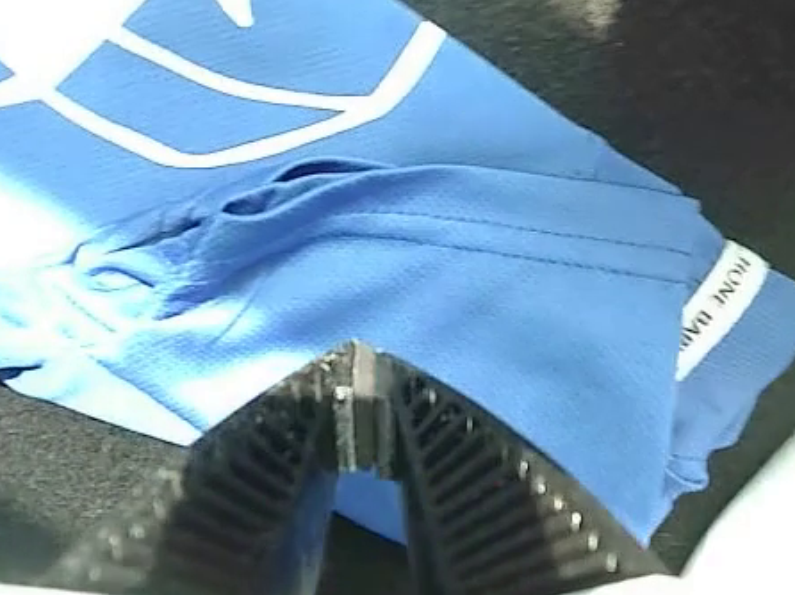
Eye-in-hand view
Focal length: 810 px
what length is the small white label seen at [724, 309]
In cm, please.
3.2cm

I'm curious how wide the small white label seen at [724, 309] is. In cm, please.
1.2cm

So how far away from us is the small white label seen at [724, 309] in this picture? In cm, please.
18.7cm

